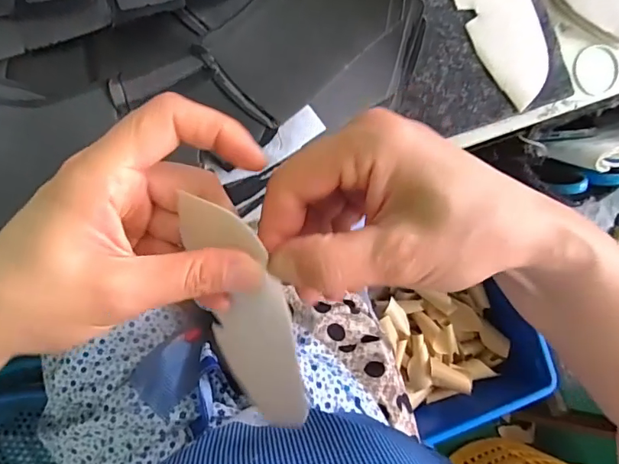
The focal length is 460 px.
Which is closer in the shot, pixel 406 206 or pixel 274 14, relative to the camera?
pixel 406 206

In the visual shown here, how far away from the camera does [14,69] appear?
300 mm

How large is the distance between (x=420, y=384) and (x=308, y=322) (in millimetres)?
369

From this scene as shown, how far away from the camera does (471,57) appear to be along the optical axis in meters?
0.37

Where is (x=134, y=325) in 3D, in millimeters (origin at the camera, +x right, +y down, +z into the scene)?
(-188, 99, 493)

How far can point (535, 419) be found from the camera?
1.22 meters

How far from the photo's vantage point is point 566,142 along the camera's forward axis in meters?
0.45

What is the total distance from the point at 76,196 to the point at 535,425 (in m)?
1.34

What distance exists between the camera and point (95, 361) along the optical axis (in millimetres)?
475

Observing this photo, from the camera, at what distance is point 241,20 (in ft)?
0.92

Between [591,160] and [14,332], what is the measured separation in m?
0.44

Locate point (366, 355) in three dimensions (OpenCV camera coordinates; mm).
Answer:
(59, 130, 495)

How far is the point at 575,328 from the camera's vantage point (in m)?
0.26

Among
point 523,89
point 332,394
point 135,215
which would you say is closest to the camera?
point 135,215

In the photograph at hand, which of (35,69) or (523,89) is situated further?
(523,89)

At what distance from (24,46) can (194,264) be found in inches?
8.33

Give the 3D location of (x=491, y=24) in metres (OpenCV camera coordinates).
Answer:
(0.143, -0.164, 0.369)

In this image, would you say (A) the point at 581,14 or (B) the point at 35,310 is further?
(A) the point at 581,14

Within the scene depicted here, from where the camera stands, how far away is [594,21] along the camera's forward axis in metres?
0.39

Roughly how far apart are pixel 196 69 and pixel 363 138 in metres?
0.15

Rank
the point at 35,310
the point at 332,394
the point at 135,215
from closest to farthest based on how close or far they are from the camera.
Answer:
the point at 35,310
the point at 135,215
the point at 332,394

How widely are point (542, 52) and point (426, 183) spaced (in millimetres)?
271

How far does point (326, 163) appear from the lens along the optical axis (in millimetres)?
186
